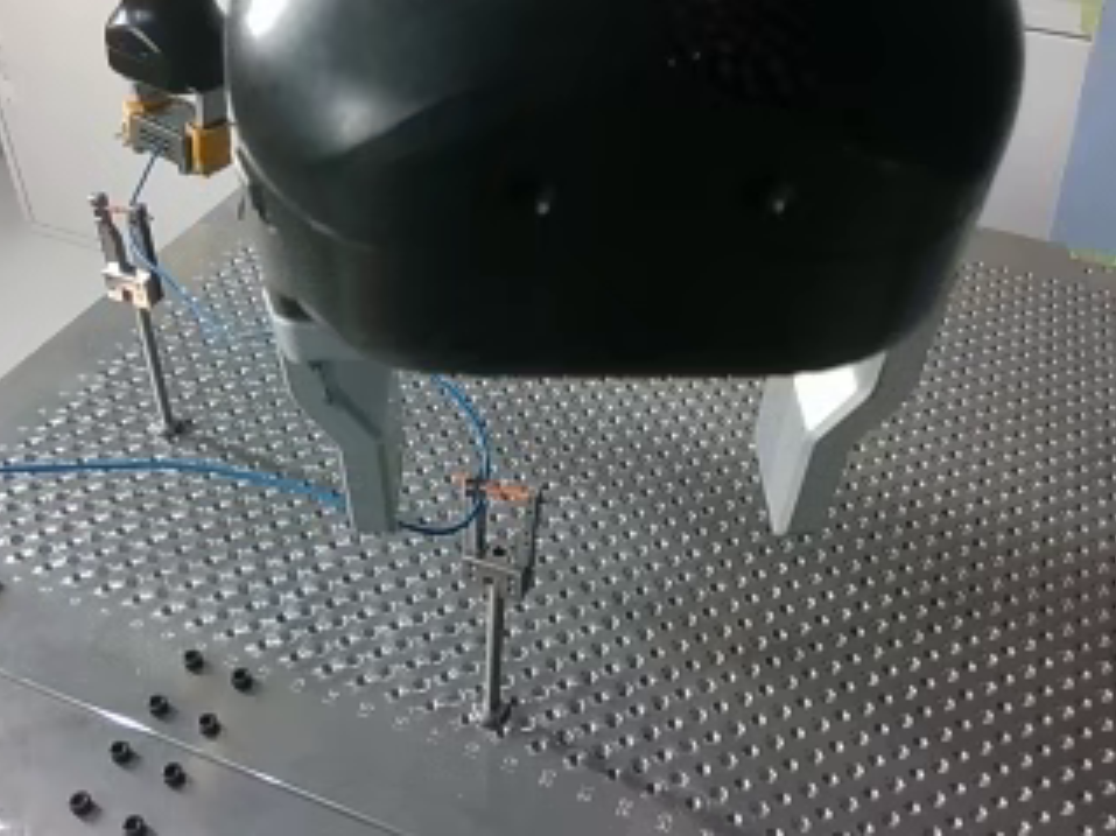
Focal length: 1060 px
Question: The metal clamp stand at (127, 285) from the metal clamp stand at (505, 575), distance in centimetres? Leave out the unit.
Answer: 30.7

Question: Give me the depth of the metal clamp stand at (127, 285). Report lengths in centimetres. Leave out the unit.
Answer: 62.2

